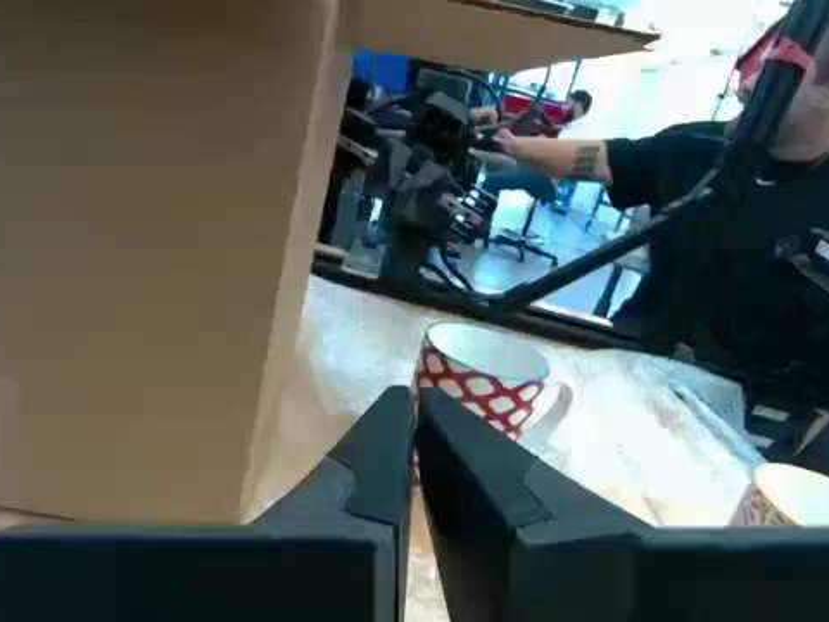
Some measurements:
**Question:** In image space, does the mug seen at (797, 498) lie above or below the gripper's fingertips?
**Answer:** Below

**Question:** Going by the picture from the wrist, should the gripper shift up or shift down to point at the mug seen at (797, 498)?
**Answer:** Down

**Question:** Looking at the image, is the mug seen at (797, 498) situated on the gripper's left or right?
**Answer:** Right

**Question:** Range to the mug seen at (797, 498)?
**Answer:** 0.272 m

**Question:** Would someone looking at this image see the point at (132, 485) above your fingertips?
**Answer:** No

